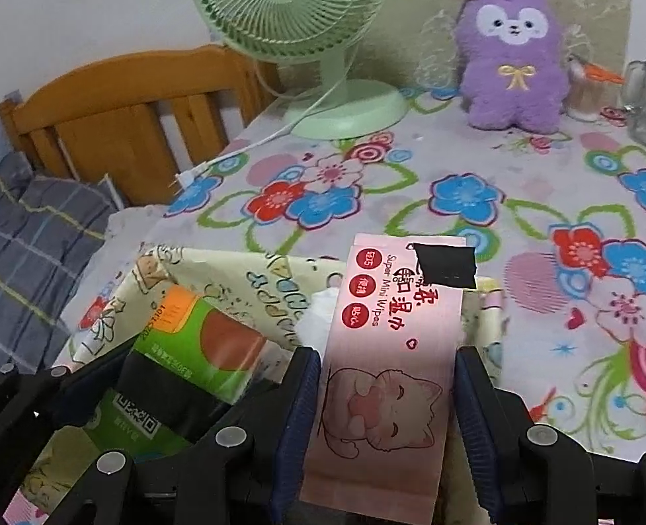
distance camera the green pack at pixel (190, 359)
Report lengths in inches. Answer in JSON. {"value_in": 5.2}
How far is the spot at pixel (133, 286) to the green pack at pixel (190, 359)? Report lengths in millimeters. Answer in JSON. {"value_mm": 105}
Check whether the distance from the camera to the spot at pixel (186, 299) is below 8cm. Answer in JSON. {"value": false}
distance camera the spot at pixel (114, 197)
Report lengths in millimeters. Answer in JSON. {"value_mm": 912}
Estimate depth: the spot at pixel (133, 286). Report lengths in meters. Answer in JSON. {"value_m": 0.215}
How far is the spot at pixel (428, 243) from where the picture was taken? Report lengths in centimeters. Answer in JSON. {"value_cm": 13.7}
